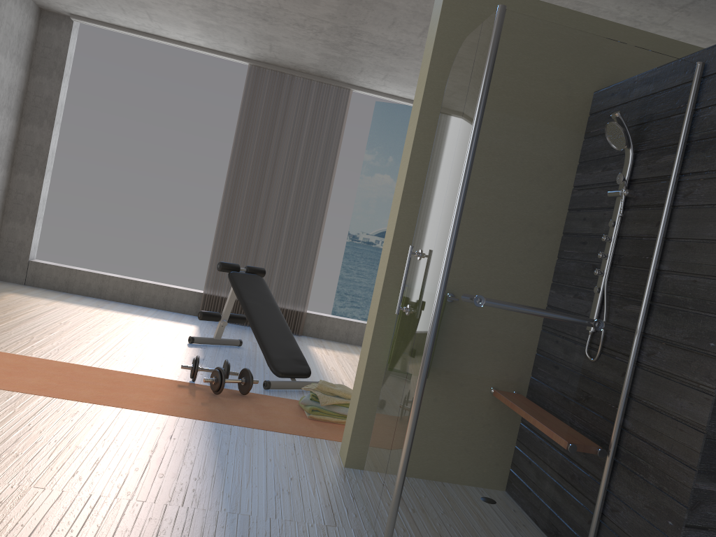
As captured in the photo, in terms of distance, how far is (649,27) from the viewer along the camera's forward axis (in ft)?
12.3

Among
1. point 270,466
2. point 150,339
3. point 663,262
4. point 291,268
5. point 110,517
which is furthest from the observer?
point 291,268

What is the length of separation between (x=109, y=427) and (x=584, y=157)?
97.6 inches

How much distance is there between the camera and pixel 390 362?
276cm

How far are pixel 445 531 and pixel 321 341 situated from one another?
4.45 m

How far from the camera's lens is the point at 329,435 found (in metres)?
3.59

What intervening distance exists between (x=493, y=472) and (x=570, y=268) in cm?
83

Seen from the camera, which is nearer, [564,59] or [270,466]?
[564,59]

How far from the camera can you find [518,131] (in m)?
2.28

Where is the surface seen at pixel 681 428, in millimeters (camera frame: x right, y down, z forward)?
(1108, 550, 2125)

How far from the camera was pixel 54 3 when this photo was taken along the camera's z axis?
5.89 metres

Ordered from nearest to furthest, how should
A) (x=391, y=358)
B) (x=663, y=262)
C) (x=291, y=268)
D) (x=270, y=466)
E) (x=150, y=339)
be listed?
(x=663, y=262), (x=391, y=358), (x=270, y=466), (x=150, y=339), (x=291, y=268)

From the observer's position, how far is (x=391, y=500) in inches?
91.3

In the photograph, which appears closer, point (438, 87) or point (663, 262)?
point (663, 262)

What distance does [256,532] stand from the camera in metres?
2.30

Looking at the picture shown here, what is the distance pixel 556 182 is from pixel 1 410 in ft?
8.92

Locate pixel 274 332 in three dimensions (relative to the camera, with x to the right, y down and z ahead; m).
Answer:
(-0.64, 0.49, 4.73)

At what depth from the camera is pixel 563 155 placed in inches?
91.1

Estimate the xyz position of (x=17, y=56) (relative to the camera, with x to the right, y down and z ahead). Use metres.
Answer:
(-3.24, -2.01, 5.89)

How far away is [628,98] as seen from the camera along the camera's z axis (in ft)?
7.66

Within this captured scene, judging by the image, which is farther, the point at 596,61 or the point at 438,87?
the point at 438,87

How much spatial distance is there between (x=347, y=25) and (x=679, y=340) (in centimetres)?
359

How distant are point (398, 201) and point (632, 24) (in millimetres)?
1945
